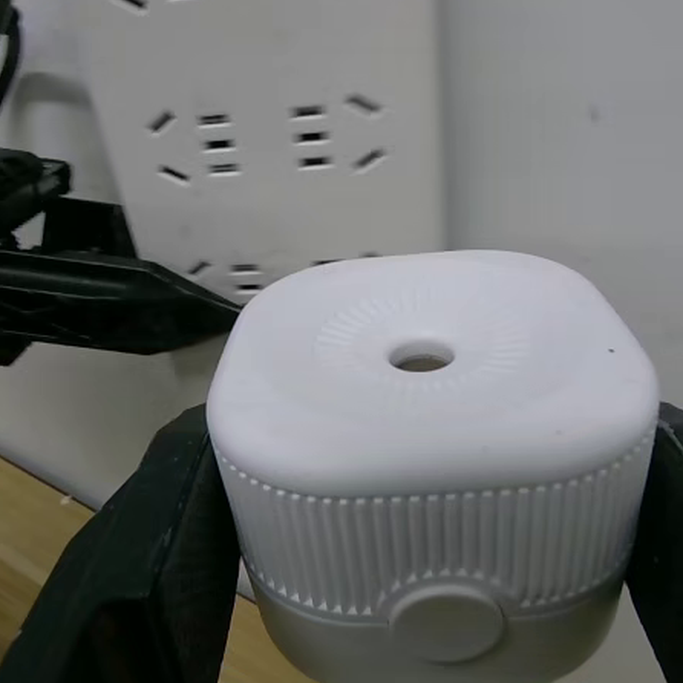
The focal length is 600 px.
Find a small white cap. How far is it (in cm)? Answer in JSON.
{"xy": [434, 420], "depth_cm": 6.6}
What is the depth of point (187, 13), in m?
0.139
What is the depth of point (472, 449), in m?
0.062
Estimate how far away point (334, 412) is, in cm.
6.8
